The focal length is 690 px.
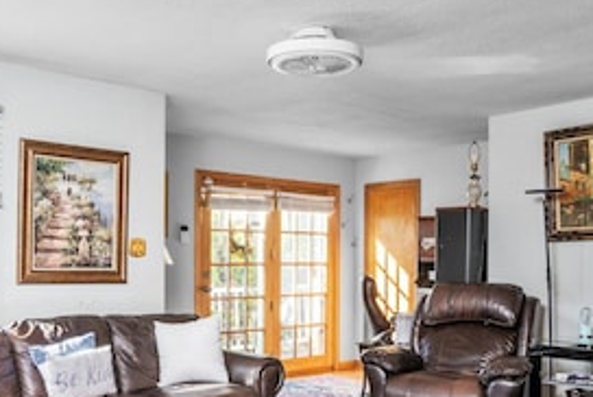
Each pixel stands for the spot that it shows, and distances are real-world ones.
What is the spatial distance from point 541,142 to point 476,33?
185 centimetres

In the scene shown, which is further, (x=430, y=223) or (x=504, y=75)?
(x=430, y=223)

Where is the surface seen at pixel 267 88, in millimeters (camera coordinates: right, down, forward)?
(-208, -743, 4809)

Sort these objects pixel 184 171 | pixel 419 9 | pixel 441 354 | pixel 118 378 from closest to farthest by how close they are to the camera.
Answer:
1. pixel 419 9
2. pixel 118 378
3. pixel 441 354
4. pixel 184 171

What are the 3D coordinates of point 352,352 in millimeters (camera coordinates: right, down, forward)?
(637, 1788, 7791)

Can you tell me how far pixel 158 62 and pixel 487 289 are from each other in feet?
8.82

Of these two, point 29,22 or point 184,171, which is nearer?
point 29,22

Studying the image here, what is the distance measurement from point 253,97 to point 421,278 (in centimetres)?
293

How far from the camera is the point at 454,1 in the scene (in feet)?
10.6

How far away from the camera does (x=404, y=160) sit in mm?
7436

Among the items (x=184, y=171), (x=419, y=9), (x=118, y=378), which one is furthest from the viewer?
(x=184, y=171)

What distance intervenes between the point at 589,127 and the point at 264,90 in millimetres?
2286

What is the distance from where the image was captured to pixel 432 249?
703 cm

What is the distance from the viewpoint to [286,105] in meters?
5.33

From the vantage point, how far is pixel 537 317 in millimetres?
4697

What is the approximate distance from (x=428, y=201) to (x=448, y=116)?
5.48 ft

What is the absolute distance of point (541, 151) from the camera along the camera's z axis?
5.23m

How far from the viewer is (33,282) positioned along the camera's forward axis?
166 inches

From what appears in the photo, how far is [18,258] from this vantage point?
13.6ft

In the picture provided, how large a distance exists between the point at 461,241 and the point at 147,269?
2552 mm

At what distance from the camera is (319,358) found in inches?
297

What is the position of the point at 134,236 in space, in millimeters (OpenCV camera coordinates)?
(-1126, 274, 4705)

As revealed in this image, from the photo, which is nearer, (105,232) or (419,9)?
(419,9)
